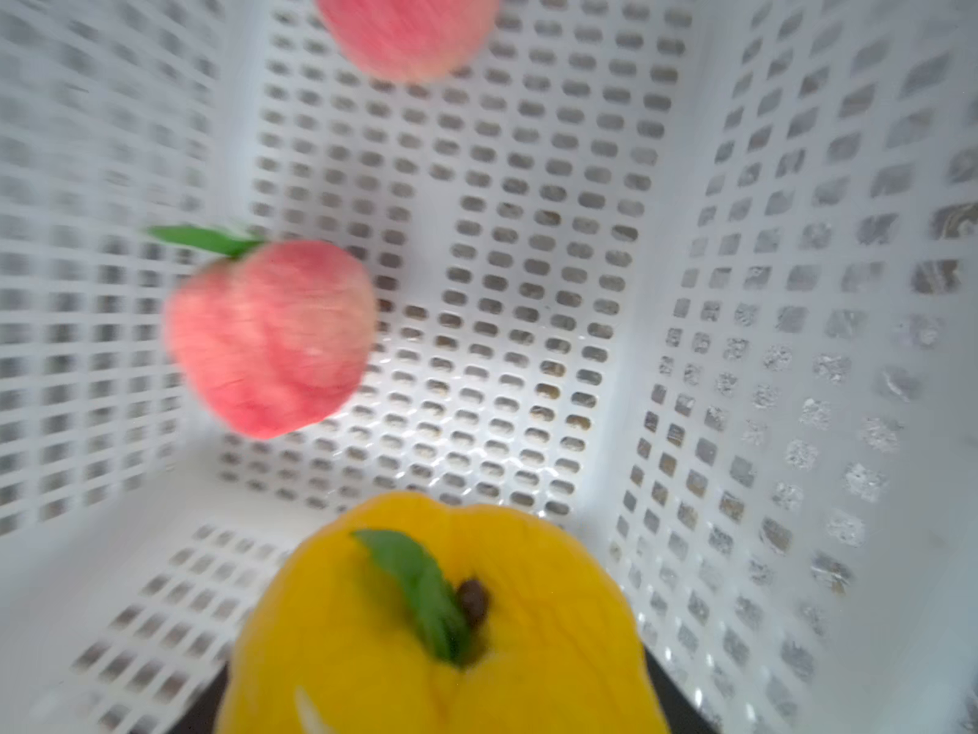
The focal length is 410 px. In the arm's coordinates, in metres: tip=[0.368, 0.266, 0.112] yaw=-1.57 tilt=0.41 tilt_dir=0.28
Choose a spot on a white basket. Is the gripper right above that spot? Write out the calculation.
White basket: pixel (825, 319)
Spot straight below the gripper: (469, 460)
Gap right in the picture ≈ 0.096 m
Gap up in the picture ≈ 0.060 m
Picture right, in the arm's axes = (cos(yaw), sin(yaw)) = (cos(-1.57), sin(-1.57)) = (0.001, -1.000)
Picture up, in the arm's axes = (-sin(yaw), cos(yaw)) = (1.000, 0.001)
Move = gap right × picture right + gap up × picture up = 0.096 × (0.001, -1.000) + 0.060 × (1.000, 0.001) = (0.060, -0.096) m
Goal = tip + move = (0.368, 0.266) + (0.060, -0.096) = (0.428, 0.170) m
Length of the move = √(0.060² + (-0.096)²) = 0.113 m
Lined up (within 0.02 m)? 0.113 ≥ 0.02, so no
